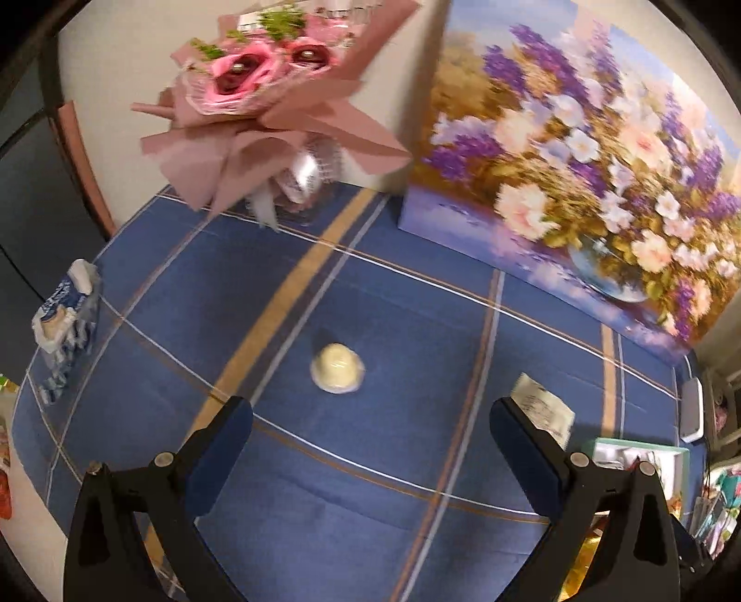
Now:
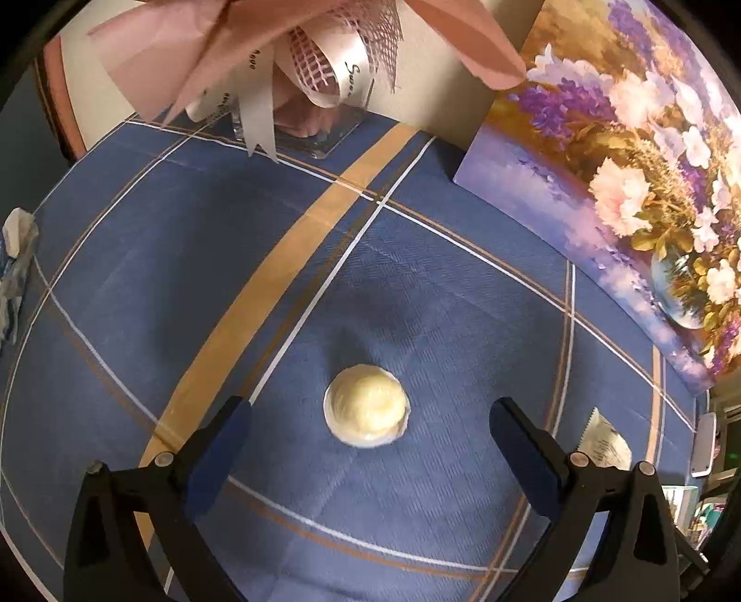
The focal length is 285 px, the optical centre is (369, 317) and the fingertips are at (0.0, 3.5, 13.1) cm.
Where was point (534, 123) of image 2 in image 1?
[444, 175]
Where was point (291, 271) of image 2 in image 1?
[291, 299]
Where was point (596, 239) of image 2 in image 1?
[514, 247]
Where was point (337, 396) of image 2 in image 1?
[317, 362]
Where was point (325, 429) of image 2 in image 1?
[312, 384]
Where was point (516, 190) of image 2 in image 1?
[444, 226]
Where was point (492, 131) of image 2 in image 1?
[417, 188]
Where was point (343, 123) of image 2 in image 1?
[320, 200]
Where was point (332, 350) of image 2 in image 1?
[315, 340]
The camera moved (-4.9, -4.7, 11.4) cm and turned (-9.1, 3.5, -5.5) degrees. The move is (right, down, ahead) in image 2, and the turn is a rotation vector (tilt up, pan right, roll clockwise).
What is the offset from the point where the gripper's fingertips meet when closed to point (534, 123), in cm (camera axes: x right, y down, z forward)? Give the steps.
In image 1: (444, 175)
Lens distortion: too large to triangulate
Depth by eye ≈ 17.0 cm
Right of the camera ≈ 14.0 cm
Down from the camera ≈ -16.4 cm
From the fingertips = (right, down, depth) − fingertips = (14.0, -16.4, 17.0) − (0.0, 3.5, 13.1) = (14.0, -19.9, 3.9) cm
If I closed now, would that point be between the fingertips? no
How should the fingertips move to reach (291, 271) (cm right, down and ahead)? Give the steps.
In image 1: (291, 299)
Lens distortion: small
With the camera's turn undone = (291, 299) rotated by (9.1, -3.5, 5.5) degrees = (274, 243)
Disparity in y = 243 − 271 = -28 px
Pixels from centre = 243 − 317 = -74 px
Depth = (focal length × move down − pixels from centre × move ahead) ÷ disparity = (285 × (-4.7) − (-74) × 11.4) ÷ (-28) = (-1339.5 − (-843.6)) ÷ (-28) = -495.9 ÷ (-28) = 17.7 cm
Right of the camera ≈ -5.1 cm
Down from the camera ≈ -3.0 cm
From the fingertips = (right, down, depth) − fingertips = (-5.1, -3.0, 17.7) − (0.0, 3.5, 13.1) = (-5.1, -6.5, 4.6) cm
If I closed now, would that point be between the fingertips? no
